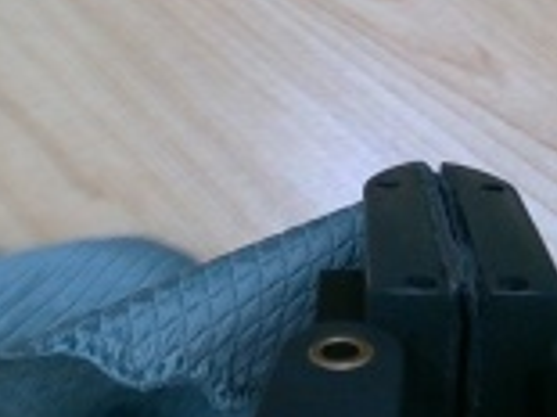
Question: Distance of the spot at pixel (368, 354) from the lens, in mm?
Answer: 71 millimetres

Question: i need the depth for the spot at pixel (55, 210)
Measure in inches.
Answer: 7.4 inches

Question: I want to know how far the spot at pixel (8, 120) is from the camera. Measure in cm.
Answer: 20.2 centimetres

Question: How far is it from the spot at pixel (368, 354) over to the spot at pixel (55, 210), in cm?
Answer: 13.1 centimetres

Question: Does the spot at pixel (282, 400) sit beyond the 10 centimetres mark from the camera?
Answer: No

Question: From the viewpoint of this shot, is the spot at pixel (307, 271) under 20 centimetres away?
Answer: Yes

